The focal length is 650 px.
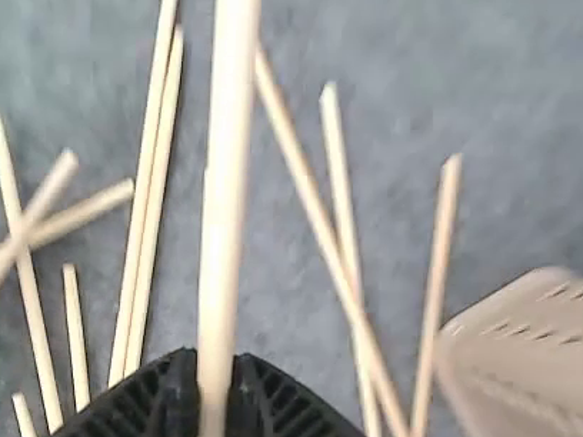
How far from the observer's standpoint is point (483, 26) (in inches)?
11.80

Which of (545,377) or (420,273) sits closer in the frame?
(545,377)

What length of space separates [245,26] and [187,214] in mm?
172

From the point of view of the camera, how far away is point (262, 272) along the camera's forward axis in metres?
0.279

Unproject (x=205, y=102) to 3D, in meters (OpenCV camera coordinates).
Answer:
(-0.038, -0.050, 0.283)

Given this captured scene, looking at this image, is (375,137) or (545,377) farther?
(375,137)

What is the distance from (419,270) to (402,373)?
1.78 inches

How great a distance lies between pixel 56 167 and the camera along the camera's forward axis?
27.2 cm

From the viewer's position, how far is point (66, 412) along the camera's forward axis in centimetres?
26.4

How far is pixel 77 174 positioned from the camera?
273 millimetres

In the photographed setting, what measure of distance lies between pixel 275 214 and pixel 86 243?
0.082m

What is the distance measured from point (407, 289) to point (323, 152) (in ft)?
0.230

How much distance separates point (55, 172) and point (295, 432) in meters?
0.200

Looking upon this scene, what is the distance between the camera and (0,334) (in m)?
0.263

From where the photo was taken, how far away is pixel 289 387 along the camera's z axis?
0.396ft

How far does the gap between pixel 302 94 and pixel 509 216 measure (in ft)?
0.346

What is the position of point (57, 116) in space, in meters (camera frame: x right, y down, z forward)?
(-0.100, -0.044, 0.275)

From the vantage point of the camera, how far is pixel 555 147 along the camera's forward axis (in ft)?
0.984

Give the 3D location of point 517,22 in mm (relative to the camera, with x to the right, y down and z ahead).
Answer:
(99, -86, 302)

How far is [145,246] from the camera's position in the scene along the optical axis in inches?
10.72
